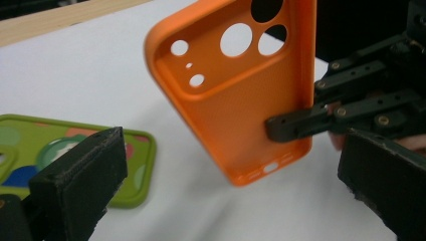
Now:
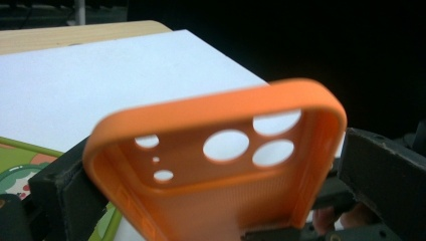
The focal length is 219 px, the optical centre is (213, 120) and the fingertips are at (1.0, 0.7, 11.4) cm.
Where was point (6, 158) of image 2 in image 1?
[43, 134]
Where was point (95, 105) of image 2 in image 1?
[108, 80]
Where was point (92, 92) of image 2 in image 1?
[102, 68]
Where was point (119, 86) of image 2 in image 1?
[125, 59]
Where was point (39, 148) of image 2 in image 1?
[69, 123]
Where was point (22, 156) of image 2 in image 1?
[57, 131]
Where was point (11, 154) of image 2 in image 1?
[47, 130]
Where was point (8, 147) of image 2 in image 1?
[43, 125]
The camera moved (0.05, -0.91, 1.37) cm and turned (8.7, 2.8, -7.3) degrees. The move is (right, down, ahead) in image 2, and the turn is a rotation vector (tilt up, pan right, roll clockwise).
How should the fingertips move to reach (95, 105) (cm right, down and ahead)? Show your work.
Match in image 1: (108, 80)
Lens distortion: small
Without the rotation = (108, 80) rotated by (-8.7, -2.8, 7.3) degrees = (101, 99)
Disparity in x = 101 - 95 = 6 px, too small to triangulate
Depth ~ 26.3 cm
Right of the camera = (x - centre x) * depth / focal length = (95 - 213) * 26.3 / 219 = -14.2 cm
Down from the camera = (y - centre y) * depth / focal length = (105 - 120) * 26.3 / 219 = -1.8 cm
Offset = (right, down, depth) - fingertips = (-14.2, -1.8, 26.3) - (1.0, 0.7, 11.4) = (-15.2, -2.5, 14.9) cm
Between the fingers? no
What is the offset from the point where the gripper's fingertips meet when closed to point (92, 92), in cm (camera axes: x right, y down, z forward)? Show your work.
Match in image 1: (102, 68)
Lens distortion: small
Without the rotation = (102, 68) rotated by (-8.7, -2.8, 7.3) degrees = (97, 87)
Disparity in x = 97 - 92 = 5 px, too small to triangulate
Depth ~ 27.6 cm
Right of the camera = (x - centre x) * depth / focal length = (92 - 213) * 27.6 / 219 = -15.2 cm
Down from the camera = (y - centre y) * depth / focal length = (92 - 120) * 27.6 / 219 = -3.5 cm
Offset = (right, down, depth) - fingertips = (-15.2, -3.5, 27.6) - (1.0, 0.7, 11.4) = (-16.2, -4.2, 16.2) cm
Between the fingers? no
